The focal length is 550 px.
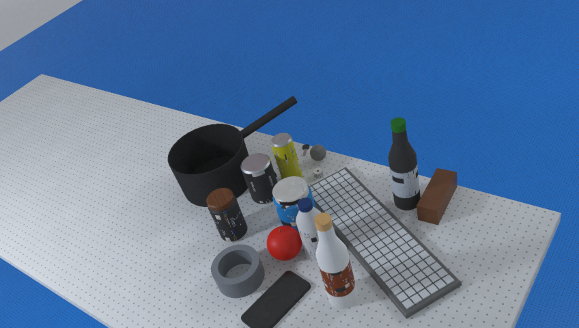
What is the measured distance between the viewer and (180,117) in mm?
1756

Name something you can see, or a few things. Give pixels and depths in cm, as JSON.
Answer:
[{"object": "pot", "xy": [213, 154], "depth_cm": 153.8}, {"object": "bottle", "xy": [308, 226], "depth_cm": 113.2}, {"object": "can", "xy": [259, 177], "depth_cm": 130.8}, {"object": "block", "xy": [437, 196], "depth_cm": 120.0}]

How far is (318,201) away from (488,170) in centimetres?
155.1

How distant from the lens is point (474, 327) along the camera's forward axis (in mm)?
1004

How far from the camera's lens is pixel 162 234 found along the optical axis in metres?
1.371

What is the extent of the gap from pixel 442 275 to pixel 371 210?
0.774 ft

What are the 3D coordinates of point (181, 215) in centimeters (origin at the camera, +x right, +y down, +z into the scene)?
(-27.4, 13.1, 140.6)

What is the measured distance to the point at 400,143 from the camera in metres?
1.141

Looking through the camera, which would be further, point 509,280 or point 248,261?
point 248,261

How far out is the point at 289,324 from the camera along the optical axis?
3.595 ft

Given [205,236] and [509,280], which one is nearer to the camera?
[509,280]

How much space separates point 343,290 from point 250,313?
206mm

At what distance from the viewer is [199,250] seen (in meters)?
1.301

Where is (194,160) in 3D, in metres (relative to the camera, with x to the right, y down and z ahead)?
(-0.260, -0.010, 1.519)

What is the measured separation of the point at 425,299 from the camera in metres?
1.053

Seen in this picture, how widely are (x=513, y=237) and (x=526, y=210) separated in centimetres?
8.3

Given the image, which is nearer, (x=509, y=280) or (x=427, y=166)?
(x=509, y=280)

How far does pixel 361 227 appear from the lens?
1.219 meters
